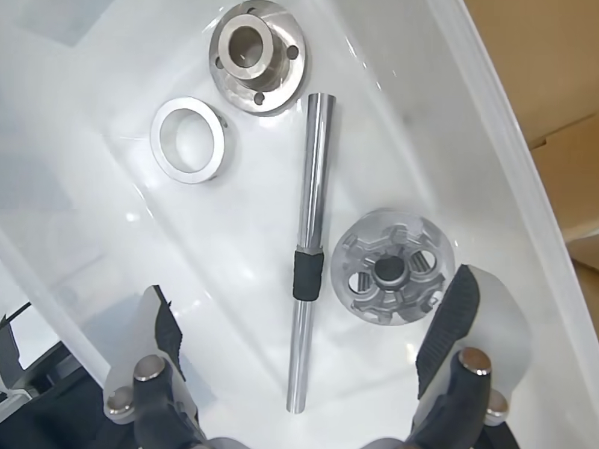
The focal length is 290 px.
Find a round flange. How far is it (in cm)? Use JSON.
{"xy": [258, 44], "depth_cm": 15.1}
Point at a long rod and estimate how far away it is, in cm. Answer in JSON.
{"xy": [319, 103], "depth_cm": 16.2}
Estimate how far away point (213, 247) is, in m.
0.210
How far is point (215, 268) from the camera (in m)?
0.215
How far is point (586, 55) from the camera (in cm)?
14.3
